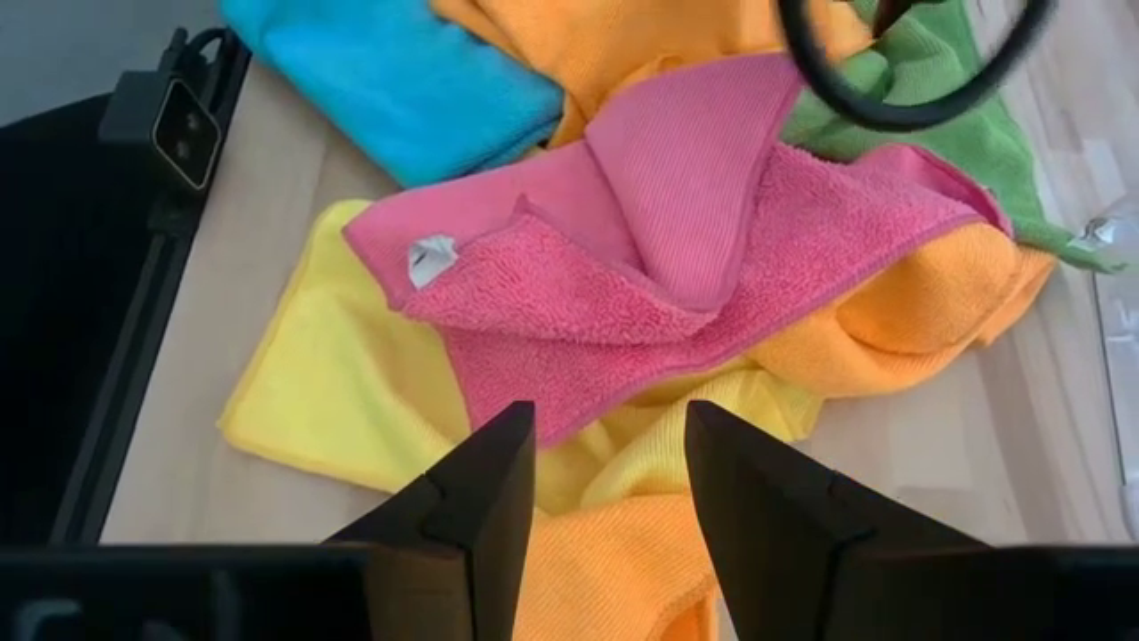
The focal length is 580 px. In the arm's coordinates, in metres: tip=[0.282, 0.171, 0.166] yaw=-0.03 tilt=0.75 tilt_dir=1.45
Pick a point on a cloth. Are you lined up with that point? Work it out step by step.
Cloth: pixel (429, 97)
Where the gripper would land if it went straight down: (556, 500)
Error right in the image ≈ -0.073 m
Error up in the image ≈ 0.215 m
Image right, in the arm's axes = (cos(yaw), sin(yaw)) = (cos(-0.03), sin(-0.03)) = (1.000, -0.030)
Image up, in the arm's axes = (-sin(yaw), cos(yaw)) = (0.030, 1.000)
Move = error right × image right + error up × image up = -0.073 × (1.000, -0.030) + 0.215 × (0.030, 1.000) = (-0.067, 0.217) m
New position = tip + move = (0.282, 0.171) + (-0.067, 0.217) = (0.215, 0.388) m
Distance to move = √((-0.067)² + 0.217²) = 0.227 m
Lined up (within 0.02 m)? 0.227 ≥ 0.02, so no
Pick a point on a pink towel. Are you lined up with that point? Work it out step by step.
Pink towel: pixel (654, 243)
Where the gripper would land if it went straight down: (556, 500)
Error right in the image ≈ 0.040 m
Error up in the image ≈ 0.107 m
Image right, in the arm's axes = (cos(yaw), sin(yaw)) = (cos(-0.03), sin(-0.03)) = (1.000, -0.030)
Image up, in the arm's axes = (-sin(yaw), cos(yaw)) = (0.030, 1.000)
Move = error right × image right + error up × image up = 0.040 × (1.000, -0.030) + 0.107 × (0.030, 1.000) = (0.043, 0.106) m
New position = tip + move = (0.282, 0.171) + (0.043, 0.106) = (0.325, 0.277) m
Distance to move = √(0.043² + 0.106²) = 0.114 m
Lined up (within 0.02 m)? 0.114 ≥ 0.02, so no
